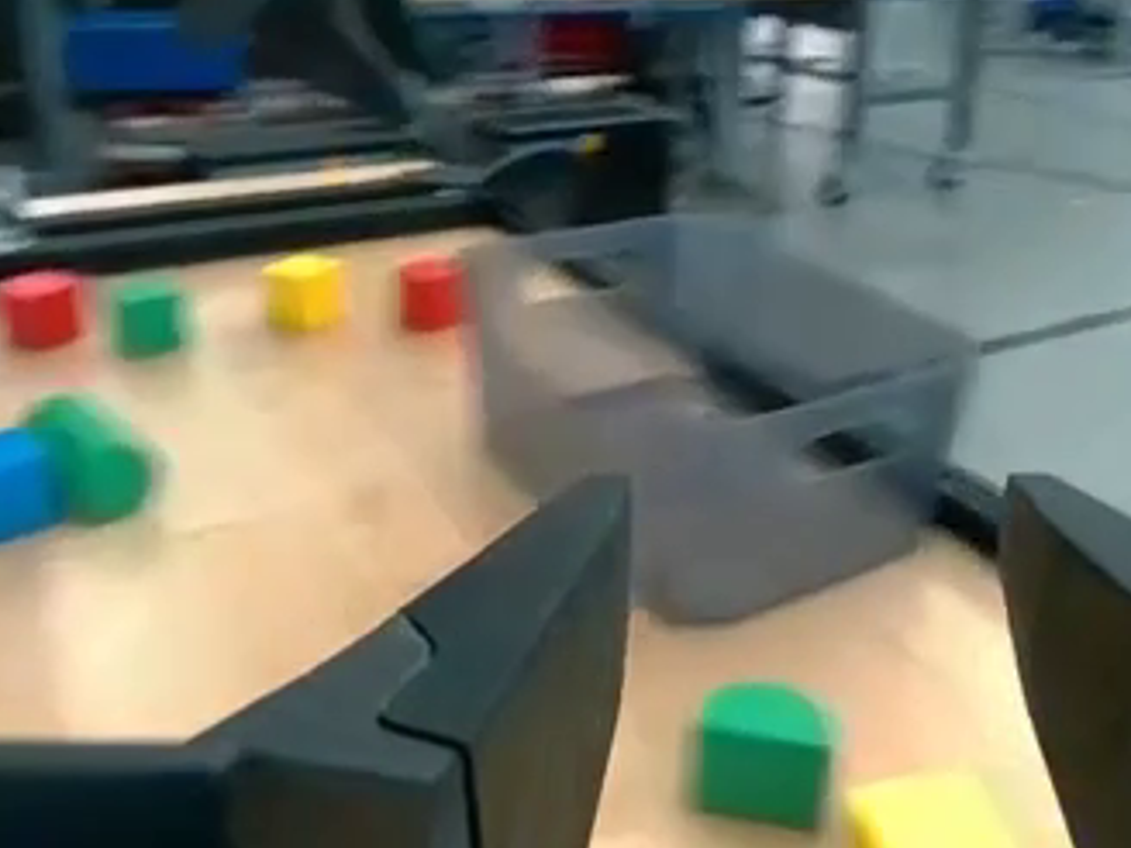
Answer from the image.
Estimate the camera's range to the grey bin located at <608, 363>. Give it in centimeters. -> 57.5 cm
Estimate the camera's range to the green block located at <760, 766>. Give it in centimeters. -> 29.6 cm
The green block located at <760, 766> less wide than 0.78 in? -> No
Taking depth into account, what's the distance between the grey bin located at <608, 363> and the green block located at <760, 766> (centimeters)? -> 30.3 cm
